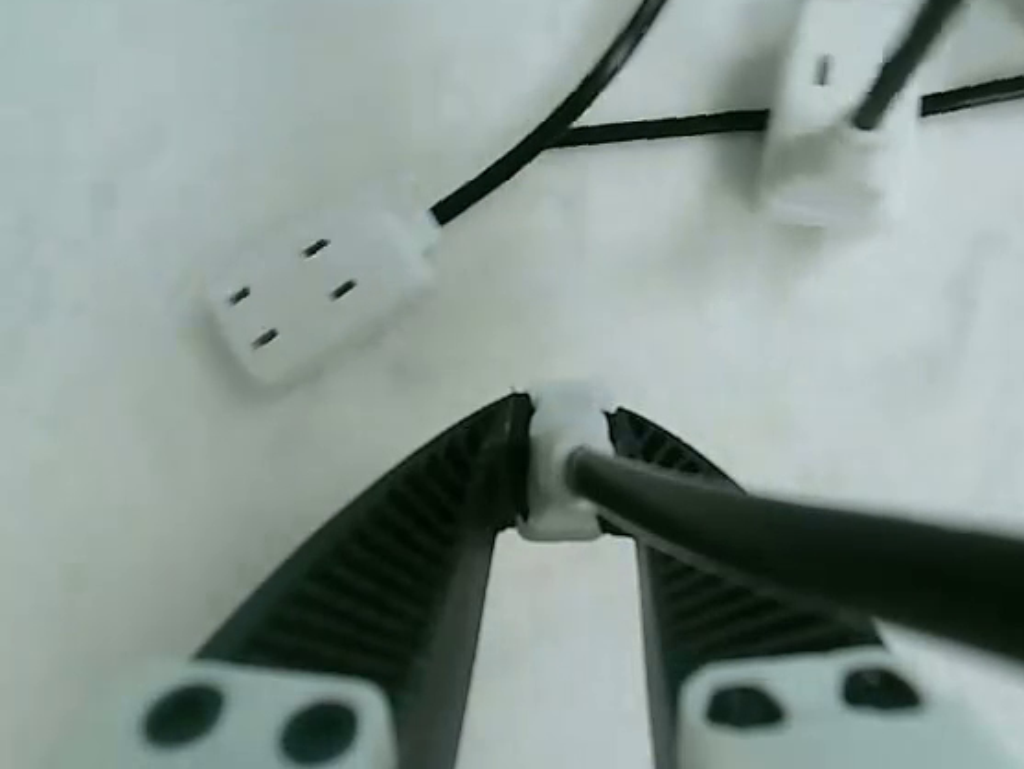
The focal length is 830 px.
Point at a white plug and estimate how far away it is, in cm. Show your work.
Position in the image: (307, 291)
Edges: (226, 339), (430, 222)
Size in the image = √((430 - 226)² + (339 - 222)²) = 235 px
Physical size ≈ 6.1 cm
Depth = focal length × physical size / size in the image = 830 × 6.1 / 235 = 21.5 cm
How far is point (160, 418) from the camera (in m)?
0.22
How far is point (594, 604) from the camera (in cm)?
20.0
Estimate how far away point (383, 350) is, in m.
0.21
